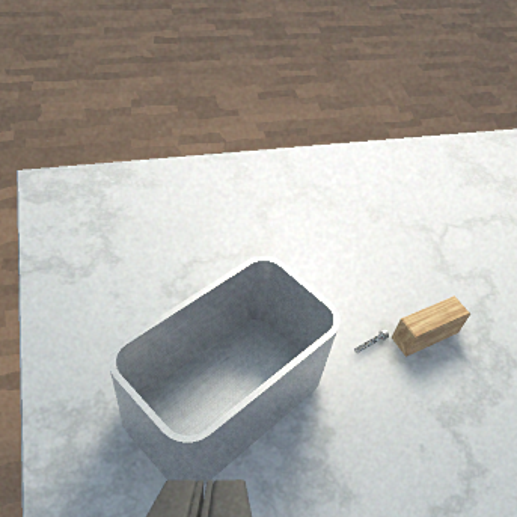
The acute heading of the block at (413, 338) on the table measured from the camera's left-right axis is 28 degrees.
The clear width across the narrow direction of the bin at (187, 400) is 4.0 in.
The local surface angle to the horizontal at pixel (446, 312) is 1 degree.
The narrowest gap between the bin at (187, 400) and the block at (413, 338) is 3.7 in.
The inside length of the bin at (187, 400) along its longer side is 7.1 in.
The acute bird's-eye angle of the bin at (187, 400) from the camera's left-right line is 43 degrees.
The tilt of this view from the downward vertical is 42 degrees.
